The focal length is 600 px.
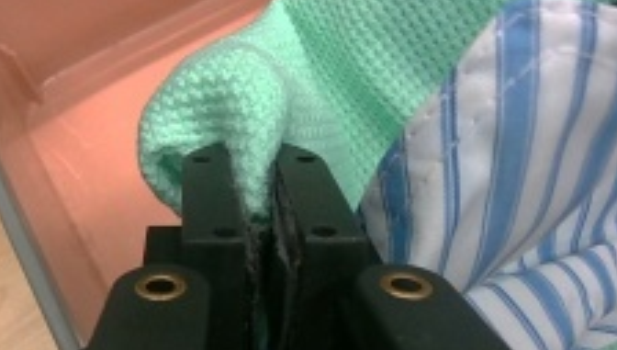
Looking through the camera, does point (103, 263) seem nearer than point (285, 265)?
No

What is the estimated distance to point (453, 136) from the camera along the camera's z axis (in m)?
0.097

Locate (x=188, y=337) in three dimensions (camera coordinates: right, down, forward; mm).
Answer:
(-13, 17, 62)

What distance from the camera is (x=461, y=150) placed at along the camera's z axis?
0.321 feet

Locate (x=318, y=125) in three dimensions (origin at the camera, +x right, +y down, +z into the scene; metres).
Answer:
(0.001, -0.010, 0.128)

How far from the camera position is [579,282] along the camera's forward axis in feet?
0.387

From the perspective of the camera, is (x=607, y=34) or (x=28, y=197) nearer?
(x=607, y=34)

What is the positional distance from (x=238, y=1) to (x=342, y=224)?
0.248 metres

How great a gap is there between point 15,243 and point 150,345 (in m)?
0.106

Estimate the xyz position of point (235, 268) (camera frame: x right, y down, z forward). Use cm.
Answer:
(-1.0, 1.3, 8.0)

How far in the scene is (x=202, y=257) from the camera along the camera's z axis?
0.078 m

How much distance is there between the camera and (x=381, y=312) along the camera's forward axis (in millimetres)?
69

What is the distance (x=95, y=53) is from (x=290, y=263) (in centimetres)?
24.0

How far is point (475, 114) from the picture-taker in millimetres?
95

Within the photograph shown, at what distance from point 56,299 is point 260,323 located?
74mm

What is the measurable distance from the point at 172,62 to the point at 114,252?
103 millimetres

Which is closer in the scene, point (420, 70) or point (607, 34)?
point (607, 34)

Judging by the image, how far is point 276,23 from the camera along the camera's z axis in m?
0.135

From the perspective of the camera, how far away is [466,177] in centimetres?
9.9

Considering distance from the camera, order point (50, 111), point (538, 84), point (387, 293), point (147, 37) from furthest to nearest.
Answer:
point (147, 37)
point (50, 111)
point (538, 84)
point (387, 293)

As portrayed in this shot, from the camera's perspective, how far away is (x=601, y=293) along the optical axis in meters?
0.121

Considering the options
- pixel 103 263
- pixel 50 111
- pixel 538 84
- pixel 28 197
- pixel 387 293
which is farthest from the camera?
pixel 50 111
